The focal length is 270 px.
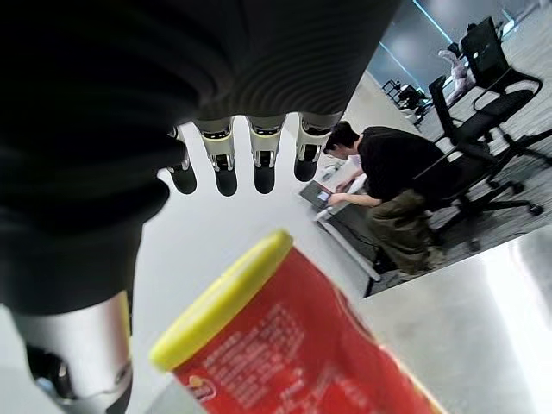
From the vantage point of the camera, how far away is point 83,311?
0.207ft

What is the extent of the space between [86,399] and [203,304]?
4.1 cm

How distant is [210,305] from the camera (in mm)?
81

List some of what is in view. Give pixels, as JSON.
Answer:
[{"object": "red can", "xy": [293, 346]}]

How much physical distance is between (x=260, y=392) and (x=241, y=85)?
0.293 ft

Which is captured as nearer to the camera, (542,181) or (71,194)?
(71,194)

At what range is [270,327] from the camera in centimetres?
7.7

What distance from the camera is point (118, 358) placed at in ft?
0.26

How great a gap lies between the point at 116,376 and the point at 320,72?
0.350 feet

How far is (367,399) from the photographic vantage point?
8.7 cm

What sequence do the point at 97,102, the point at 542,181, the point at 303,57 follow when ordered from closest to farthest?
1. the point at 97,102
2. the point at 303,57
3. the point at 542,181

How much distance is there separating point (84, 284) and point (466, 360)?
36.6 cm

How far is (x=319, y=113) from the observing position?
9.8 cm

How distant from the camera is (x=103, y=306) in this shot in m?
0.07

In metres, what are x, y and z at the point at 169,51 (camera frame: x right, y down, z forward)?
(-0.016, -0.030, 0.048)

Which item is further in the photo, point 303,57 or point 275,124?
point 275,124

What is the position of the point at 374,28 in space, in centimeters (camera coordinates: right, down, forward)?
(2.7, -4.6, 6.5)

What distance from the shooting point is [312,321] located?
3.21 inches
